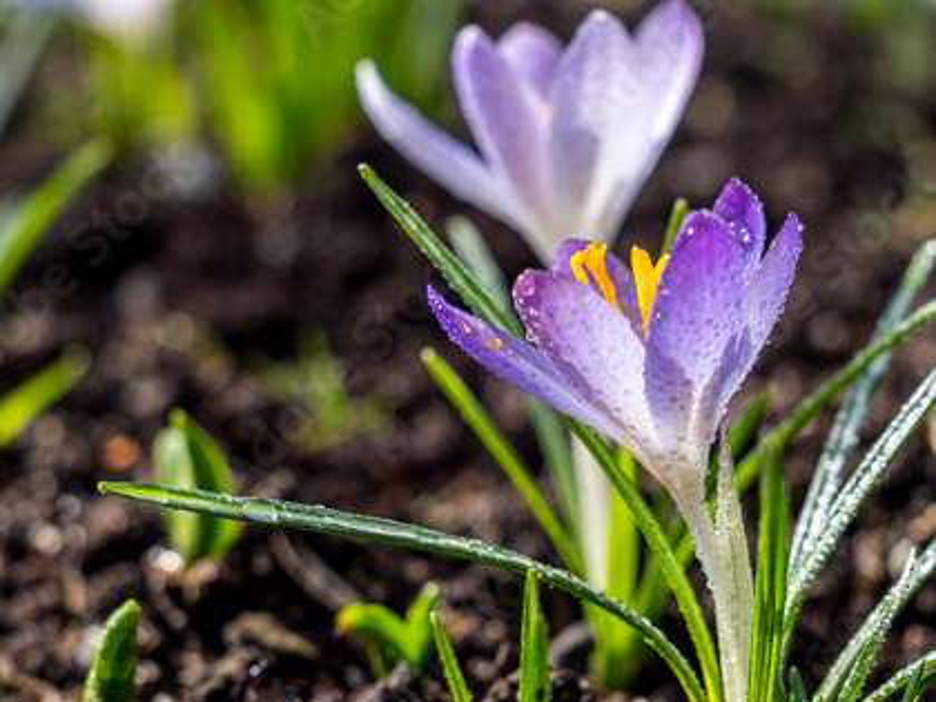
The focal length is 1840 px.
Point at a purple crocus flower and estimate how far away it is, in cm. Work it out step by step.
Location: (645, 333)
Edge pixels: (511, 382), (792, 275)
Size in the image = √((792 - 511)² + (382 - 275)²) = 301 px
Real size ≈ 3.9 cm
Depth = focal length · real size / size in the image = 1840 · 3.9 / 301 = 23.8 cm
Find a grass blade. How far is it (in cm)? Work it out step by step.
Location: (429, 544)
Edge pixels: (103, 482), (705, 696)
Size in the image = √((705 - 103)² + (696 - 482)²) = 639 px
Real size ≈ 8.7 cm
Depth = focal length · real size / size in the image = 1840 · 8.7 / 639 = 25.1 cm
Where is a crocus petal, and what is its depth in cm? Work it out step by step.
Location: (696, 337)
Edge pixels: (683, 462), (709, 217)
Size in the image = √((709 - 683)² + (462 - 217)²) = 246 px
Real size ≈ 3.1 cm
Depth = focal length · real size / size in the image = 1840 · 3.1 / 246 = 23.2 cm
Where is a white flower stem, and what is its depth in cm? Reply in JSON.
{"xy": [727, 611], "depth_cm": 25.3}
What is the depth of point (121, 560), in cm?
37.7
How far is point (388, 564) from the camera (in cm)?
37.1
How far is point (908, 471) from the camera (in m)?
0.369
